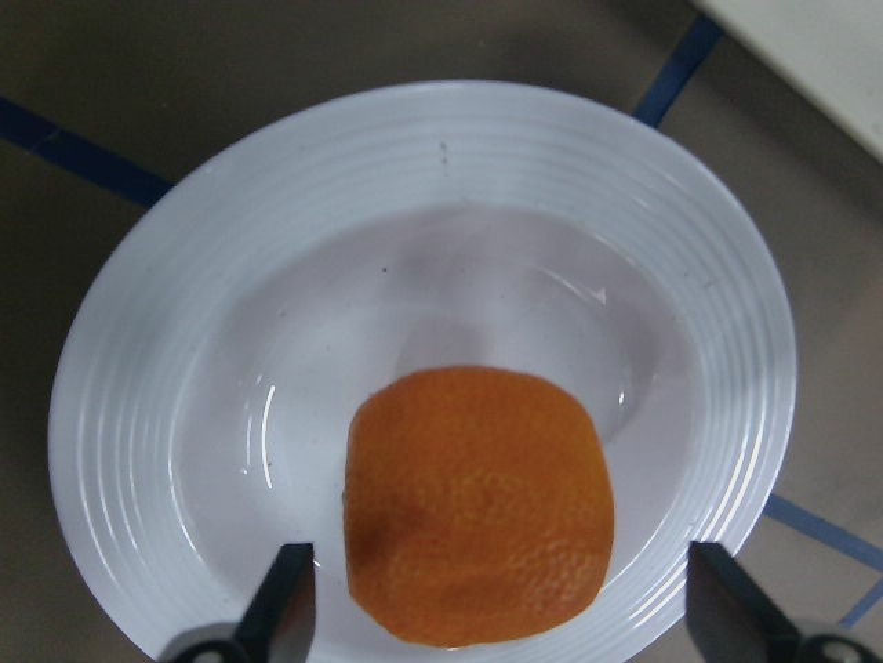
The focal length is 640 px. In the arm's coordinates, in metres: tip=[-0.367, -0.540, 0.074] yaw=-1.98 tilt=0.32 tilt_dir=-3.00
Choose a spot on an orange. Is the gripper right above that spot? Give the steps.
Orange: at (476, 506)
Where the gripper would land: (493, 559)
Offset right in the picture ≈ -0.003 m
Offset up in the picture ≈ 0.012 m
Picture right, in the arm's axes = (cos(yaw), sin(yaw)) = (cos(-1.98), sin(-1.98)) = (-0.398, -0.917)
Picture up, in the arm's axes = (-sin(yaw), cos(yaw)) = (0.917, -0.398)
Move = offset right · picture right + offset up · picture up = -0.003 · (-0.398, -0.917) + 0.012 · (0.917, -0.398) = (0.012, -0.002) m
New position = tip + move = (-0.367, -0.540) + (0.012, -0.002) = (-0.355, -0.542) m
Length of the move = √(0.012² + (-0.002)²) = 0.012 m
Lined up (within 0.02 m)? 0.012 < 0.02, so yes
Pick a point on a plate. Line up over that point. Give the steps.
Plate: at (153, 318)
Where the gripper would land: (493, 559)
Offset right in the picture ≈ -0.082 m
Offset up in the picture ≈ 0.056 m
Picture right, in the arm's axes = (cos(yaw), sin(yaw)) = (cos(-1.98), sin(-1.98)) = (-0.398, -0.917)
Picture up, in the arm's axes = (-sin(yaw), cos(yaw)) = (0.917, -0.398)
Move = offset right · picture right + offset up · picture up = -0.082 · (-0.398, -0.917) + 0.056 · (0.917, -0.398) = (0.084, 0.053) m
New position = tip + move = (-0.367, -0.540) + (0.084, 0.053) = (-0.283, -0.487) m
Length of the move = √(0.084² + 0.053²) = 0.099 m
Lined up already (within 0.02 m)? 0.099 ≥ 0.02, so no
